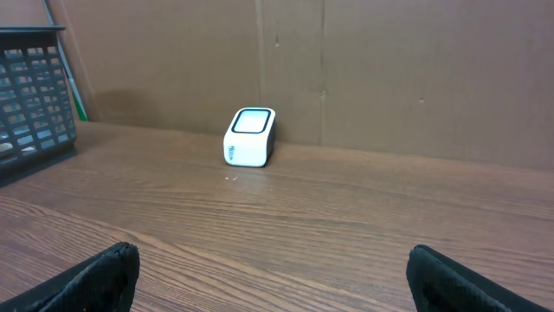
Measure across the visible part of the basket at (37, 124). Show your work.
Real span ≈ 26.5 cm
Edges: (38, 27), (38, 159)
Apparent span = 159 - 27 = 132 px
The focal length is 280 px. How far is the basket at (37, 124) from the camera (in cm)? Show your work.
Distance from the camera = focal length × real span / apparent span = 280 × 26.5 / 132 = 56.2 cm
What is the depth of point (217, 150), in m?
0.657
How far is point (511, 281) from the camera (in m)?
0.298
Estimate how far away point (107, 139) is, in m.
0.762
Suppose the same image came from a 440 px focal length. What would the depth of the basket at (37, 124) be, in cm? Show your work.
Distance from the camera = focal length × real span / apparent span = 440 × 26.5 / 132 = 88.3 cm
